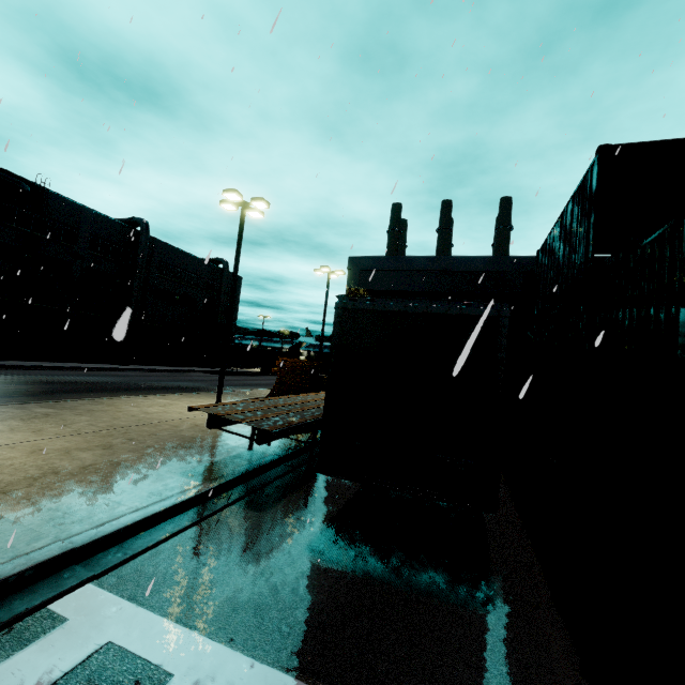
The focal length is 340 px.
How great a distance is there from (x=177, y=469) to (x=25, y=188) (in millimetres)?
32794

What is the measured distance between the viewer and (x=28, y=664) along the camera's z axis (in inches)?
120

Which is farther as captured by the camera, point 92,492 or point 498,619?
point 92,492

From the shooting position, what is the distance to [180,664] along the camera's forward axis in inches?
127

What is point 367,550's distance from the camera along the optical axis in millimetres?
5598

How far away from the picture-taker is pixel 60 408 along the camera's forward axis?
40.5 feet

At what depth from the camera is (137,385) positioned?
75.6 feet

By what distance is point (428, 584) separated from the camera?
16.0 feet

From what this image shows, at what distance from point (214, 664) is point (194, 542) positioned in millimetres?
2301

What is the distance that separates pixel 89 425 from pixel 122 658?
9.17m

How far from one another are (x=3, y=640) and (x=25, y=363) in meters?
32.4

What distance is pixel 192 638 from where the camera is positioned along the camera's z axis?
3.52 meters

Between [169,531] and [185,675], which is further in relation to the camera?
[169,531]

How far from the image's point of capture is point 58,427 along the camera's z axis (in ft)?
32.2

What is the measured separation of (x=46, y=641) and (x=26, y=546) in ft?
4.98

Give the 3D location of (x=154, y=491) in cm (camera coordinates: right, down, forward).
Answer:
(-346, 275, 631)

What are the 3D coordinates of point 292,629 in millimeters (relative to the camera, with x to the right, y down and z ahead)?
(-551, 3183, 3793)

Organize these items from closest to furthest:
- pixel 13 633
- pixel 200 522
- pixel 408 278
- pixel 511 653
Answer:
pixel 13 633 < pixel 511 653 < pixel 200 522 < pixel 408 278

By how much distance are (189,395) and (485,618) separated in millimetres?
18237

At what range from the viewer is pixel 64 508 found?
534 cm

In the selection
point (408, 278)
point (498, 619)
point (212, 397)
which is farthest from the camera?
point (408, 278)

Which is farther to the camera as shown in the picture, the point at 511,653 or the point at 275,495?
the point at 275,495

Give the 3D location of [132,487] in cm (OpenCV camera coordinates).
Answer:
(-392, 271, 639)
